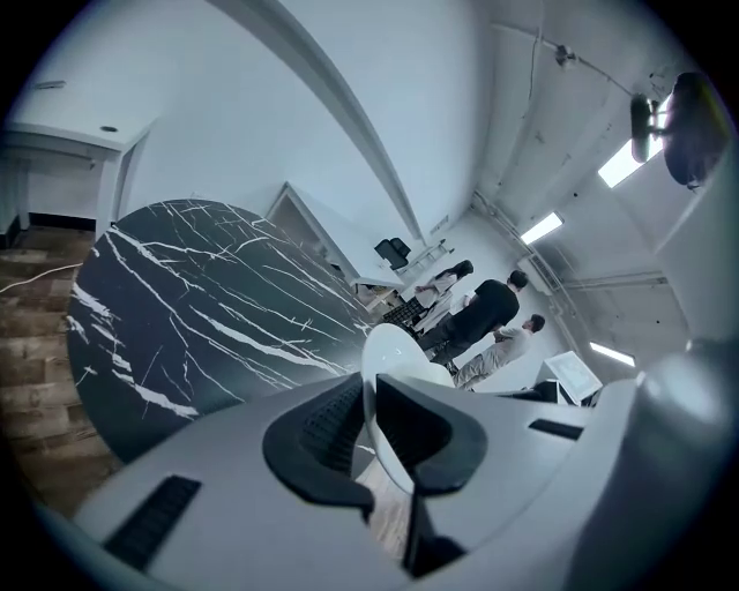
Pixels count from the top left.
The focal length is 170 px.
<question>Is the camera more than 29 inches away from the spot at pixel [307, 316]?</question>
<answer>nope</answer>
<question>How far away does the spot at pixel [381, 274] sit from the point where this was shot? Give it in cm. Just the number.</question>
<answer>128.2</answer>
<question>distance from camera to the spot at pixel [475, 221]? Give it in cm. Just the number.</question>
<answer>398.2</answer>
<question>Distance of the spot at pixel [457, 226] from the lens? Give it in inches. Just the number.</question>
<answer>163.5</answer>
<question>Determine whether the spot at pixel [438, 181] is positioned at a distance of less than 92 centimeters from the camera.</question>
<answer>nope</answer>
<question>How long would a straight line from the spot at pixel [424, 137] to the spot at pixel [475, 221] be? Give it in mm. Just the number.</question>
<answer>3477</answer>
